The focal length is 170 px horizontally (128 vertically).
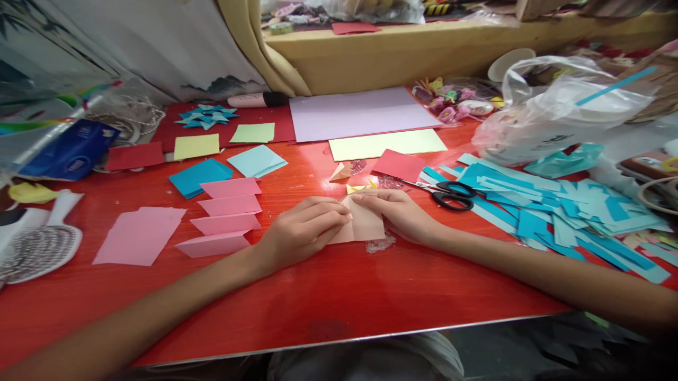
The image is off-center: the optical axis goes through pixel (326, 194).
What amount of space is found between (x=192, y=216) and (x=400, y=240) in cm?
29.9

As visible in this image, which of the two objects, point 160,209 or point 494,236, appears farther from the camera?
point 160,209

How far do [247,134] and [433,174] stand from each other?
0.367 metres

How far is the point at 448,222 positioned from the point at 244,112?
505mm

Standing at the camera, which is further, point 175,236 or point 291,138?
point 291,138

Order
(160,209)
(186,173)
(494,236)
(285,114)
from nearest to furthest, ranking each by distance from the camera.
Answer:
(494,236) → (160,209) → (186,173) → (285,114)

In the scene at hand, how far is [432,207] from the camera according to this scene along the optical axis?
24.2cm

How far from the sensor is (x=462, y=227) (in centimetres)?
22.5

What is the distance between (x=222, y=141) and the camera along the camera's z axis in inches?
13.30

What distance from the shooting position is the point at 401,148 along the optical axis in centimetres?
30.5

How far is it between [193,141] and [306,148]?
0.748 ft

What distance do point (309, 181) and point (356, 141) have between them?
0.146 m

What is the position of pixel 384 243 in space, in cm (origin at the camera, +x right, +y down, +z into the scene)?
(7.4, 8.3, 21.3)

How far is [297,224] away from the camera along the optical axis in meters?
0.152

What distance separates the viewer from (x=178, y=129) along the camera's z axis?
0.347m

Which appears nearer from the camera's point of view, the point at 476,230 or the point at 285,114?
the point at 476,230

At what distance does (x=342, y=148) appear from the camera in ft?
1.042

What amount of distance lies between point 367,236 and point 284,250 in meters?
0.099

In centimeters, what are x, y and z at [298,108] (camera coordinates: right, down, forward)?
(-6.5, -26.6, 38.9)

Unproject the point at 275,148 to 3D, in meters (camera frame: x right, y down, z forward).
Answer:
(-0.098, -0.120, 0.325)

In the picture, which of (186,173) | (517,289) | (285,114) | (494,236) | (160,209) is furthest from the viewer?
(285,114)

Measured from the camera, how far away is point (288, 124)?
363 millimetres

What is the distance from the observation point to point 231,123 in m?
0.373
